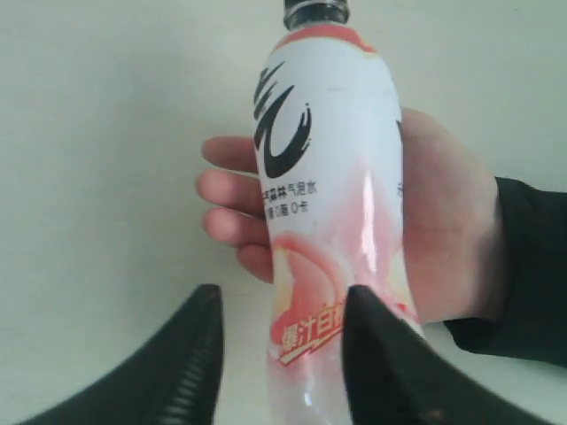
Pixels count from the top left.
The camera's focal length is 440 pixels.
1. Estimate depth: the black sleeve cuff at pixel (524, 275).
The black sleeve cuff at pixel (524, 275) has a depth from the camera of 8.0 in.
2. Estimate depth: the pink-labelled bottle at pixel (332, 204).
The pink-labelled bottle at pixel (332, 204) has a depth from the camera of 6.4 in.
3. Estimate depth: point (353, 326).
Point (353, 326) has a depth from the camera of 4.1 in.
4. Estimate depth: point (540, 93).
Point (540, 93) has a depth from the camera of 12.4 in.
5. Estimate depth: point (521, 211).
Point (521, 211) has a depth from the camera of 8.1 in.
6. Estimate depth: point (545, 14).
Point (545, 14) has a depth from the camera of 13.0 in.
